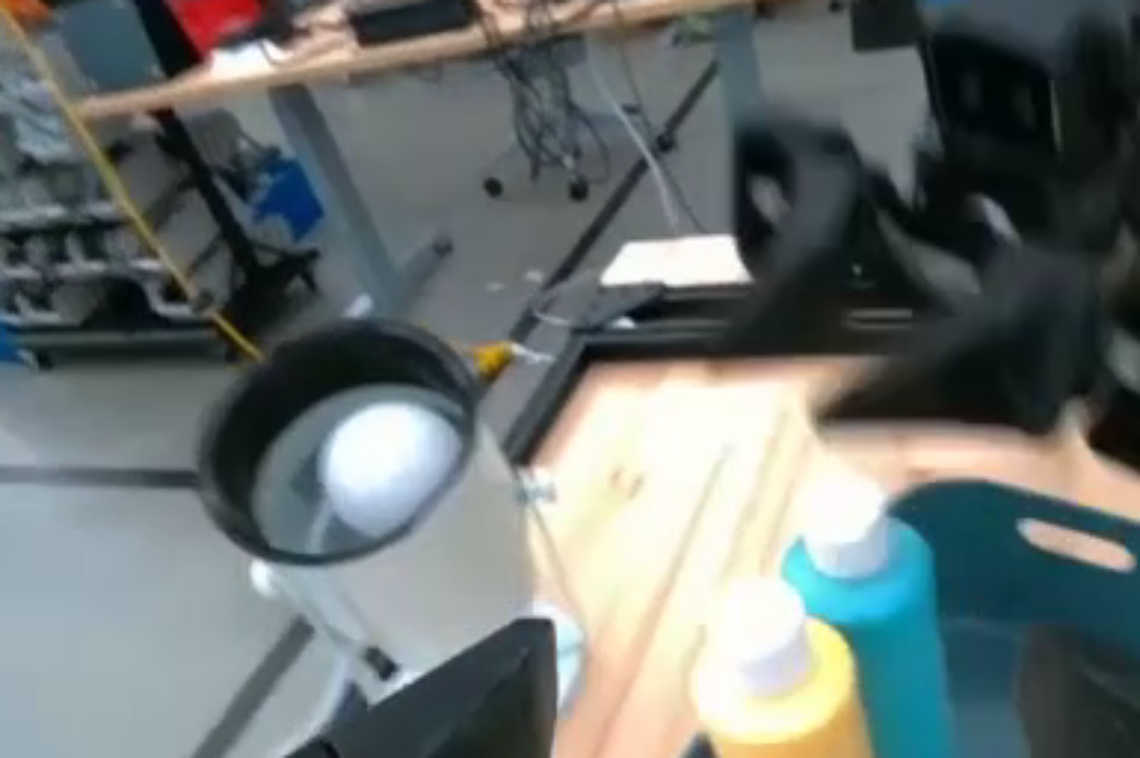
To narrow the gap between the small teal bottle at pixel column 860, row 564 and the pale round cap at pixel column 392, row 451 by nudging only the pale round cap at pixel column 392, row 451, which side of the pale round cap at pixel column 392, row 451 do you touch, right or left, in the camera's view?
left
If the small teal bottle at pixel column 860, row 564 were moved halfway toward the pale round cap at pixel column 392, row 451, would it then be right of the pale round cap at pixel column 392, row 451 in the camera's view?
yes
